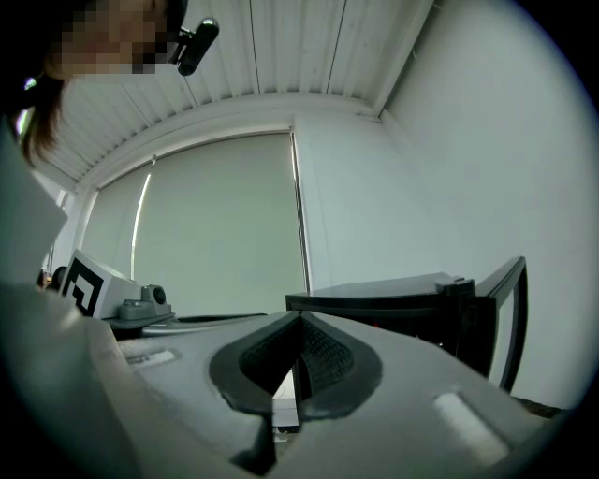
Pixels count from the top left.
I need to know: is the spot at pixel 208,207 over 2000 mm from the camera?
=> No.
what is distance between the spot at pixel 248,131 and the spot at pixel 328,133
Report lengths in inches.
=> 32 in.
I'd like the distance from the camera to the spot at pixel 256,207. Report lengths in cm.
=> 104 cm.
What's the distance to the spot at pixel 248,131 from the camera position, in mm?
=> 1215 mm.
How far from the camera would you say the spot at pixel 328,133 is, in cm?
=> 107 cm.
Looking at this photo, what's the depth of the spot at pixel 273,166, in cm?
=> 116 cm.
